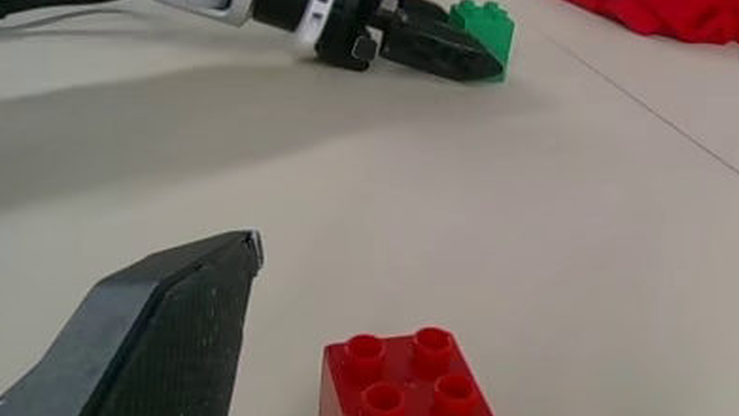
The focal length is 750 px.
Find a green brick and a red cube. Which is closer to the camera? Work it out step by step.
Green brick: at (488, 23), depth: about 43.7 cm
Red cube: at (405, 413), depth: about 15.8 cm
Depths: 15.8 < 43.7
Closer: red cube
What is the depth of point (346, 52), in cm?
41.4
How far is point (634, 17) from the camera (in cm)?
62.6
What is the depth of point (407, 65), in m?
0.431
